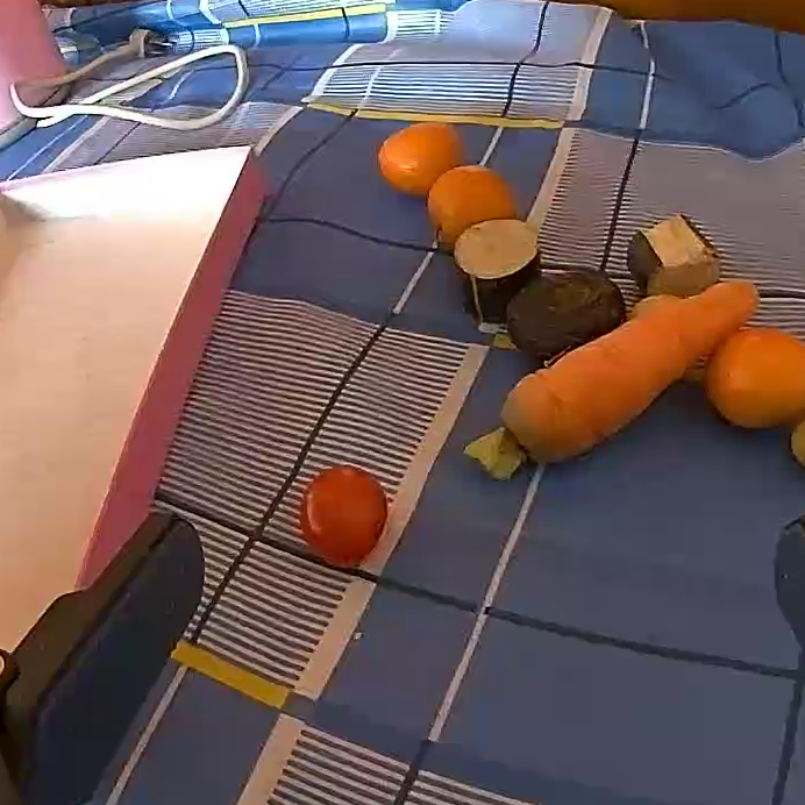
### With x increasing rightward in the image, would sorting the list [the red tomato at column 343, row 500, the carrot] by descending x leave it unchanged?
no

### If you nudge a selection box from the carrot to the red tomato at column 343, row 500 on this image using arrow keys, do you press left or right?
left

